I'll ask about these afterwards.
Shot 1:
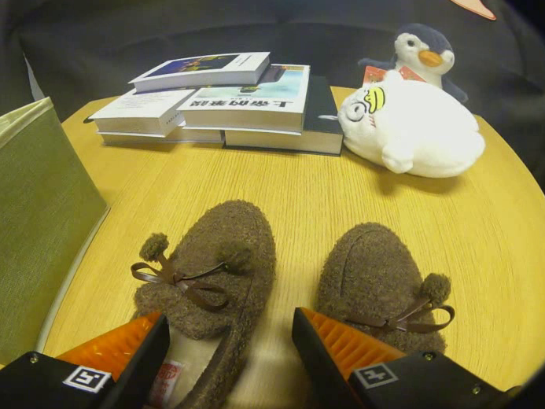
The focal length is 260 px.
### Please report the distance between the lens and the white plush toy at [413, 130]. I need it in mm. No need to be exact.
249 mm.

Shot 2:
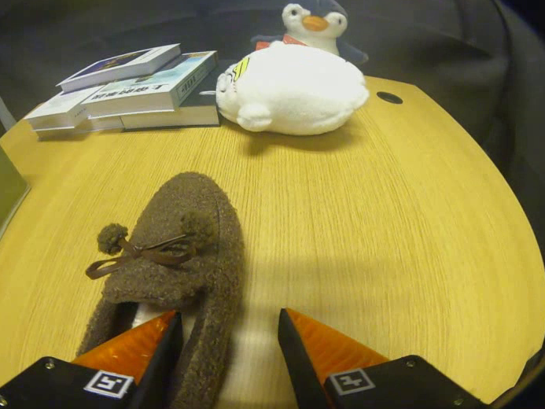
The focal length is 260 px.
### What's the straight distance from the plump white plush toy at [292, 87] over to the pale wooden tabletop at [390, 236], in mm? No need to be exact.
205 mm.

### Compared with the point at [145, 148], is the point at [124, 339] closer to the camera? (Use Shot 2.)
Yes.

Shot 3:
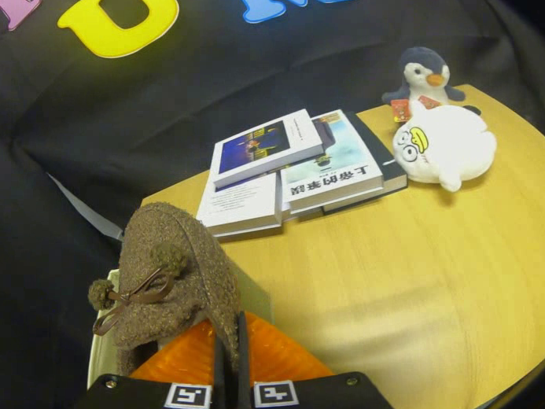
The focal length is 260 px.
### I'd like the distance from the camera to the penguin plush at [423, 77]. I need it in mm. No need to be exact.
355 mm.

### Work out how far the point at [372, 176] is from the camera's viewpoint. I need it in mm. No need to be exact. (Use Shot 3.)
383 mm.

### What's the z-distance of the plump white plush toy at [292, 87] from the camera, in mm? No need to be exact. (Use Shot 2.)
263 mm.

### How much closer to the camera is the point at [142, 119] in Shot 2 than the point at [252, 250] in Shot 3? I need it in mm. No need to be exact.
137 mm.

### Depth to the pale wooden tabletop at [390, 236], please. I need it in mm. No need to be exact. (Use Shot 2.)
223 mm.

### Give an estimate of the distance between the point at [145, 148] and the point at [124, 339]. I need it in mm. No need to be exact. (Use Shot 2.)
293 mm.

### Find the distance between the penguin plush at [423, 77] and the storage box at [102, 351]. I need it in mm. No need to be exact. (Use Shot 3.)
701 mm.

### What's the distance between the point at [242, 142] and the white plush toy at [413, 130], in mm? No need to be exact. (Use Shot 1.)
218 mm.

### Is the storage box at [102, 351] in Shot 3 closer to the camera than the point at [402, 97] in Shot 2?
Yes.

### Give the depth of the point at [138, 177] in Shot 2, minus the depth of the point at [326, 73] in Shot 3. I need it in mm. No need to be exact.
-347 mm.

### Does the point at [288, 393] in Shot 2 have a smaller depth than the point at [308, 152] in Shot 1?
Yes.

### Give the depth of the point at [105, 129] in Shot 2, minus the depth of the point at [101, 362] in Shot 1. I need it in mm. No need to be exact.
282 mm.

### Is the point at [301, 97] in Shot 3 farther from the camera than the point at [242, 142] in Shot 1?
Yes.

